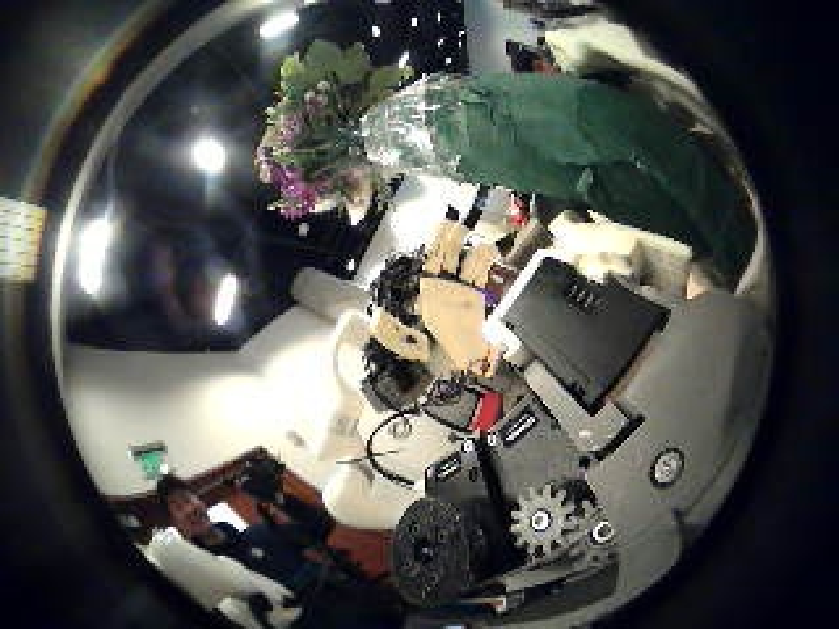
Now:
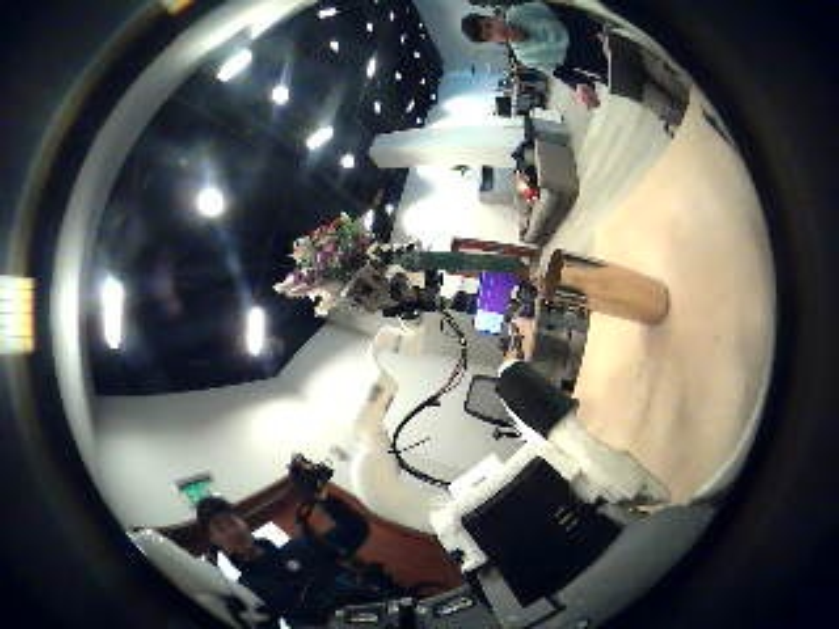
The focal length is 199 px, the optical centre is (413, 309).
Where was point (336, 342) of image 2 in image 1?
[298, 323]
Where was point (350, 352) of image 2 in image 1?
[311, 335]
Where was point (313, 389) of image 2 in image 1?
[271, 368]
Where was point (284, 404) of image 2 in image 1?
[242, 381]
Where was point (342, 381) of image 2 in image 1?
[305, 365]
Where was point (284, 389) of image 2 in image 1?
[243, 365]
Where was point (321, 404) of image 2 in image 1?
[281, 387]
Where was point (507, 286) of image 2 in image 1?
hidden
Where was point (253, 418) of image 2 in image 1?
[211, 391]
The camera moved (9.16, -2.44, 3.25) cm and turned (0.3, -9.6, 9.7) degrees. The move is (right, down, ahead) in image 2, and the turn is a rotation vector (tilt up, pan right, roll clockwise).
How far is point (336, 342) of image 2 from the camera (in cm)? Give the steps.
In image 1: (298, 323)
Lens distortion: too large to triangulate
Estimated depth: about 286.0 cm
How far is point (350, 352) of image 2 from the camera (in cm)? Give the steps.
In image 1: (311, 335)
Lens distortion: small
Corrected for the turn = (311, 335) rotated by (-0.3, 9.6, -9.7) degrees = (355, 347)
Shift in x = 355 - 350 = 5 px, too small to triangulate
Estimated depth: about 267.6 cm
